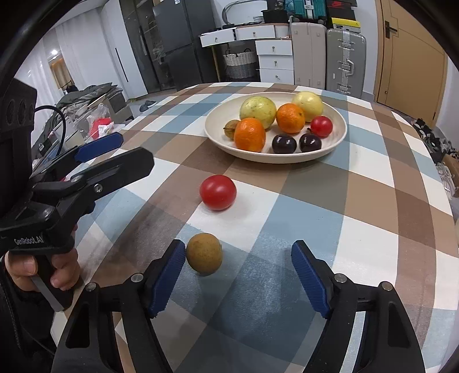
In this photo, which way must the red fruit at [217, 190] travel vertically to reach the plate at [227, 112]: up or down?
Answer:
up
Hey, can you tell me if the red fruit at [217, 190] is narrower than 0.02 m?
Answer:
No.
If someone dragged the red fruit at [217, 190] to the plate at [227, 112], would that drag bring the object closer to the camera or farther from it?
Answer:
farther
